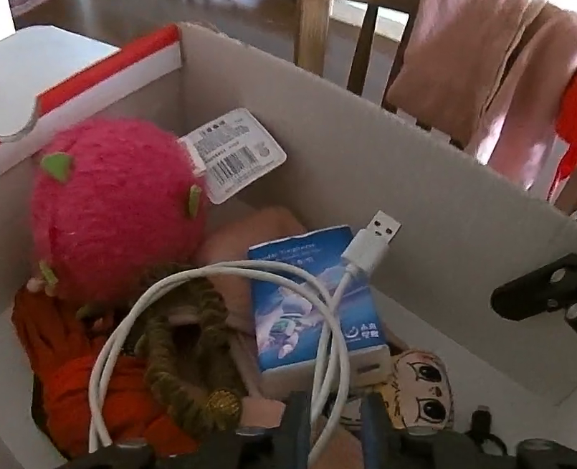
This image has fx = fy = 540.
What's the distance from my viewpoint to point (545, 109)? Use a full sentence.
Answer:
Looking through the camera, point (545, 109) is about 21.0 in away.
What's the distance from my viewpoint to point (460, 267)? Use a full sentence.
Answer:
Looking through the camera, point (460, 267) is about 9.6 in away.
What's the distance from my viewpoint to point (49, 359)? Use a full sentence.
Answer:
Looking through the camera, point (49, 359) is about 8.2 in away.
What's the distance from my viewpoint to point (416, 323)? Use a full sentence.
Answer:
Looking through the camera, point (416, 323) is about 11.1 in away.
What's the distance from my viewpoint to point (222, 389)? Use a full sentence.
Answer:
Looking through the camera, point (222, 389) is about 8.1 in away.
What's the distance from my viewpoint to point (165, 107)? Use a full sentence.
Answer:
Looking through the camera, point (165, 107) is about 11.9 in away.
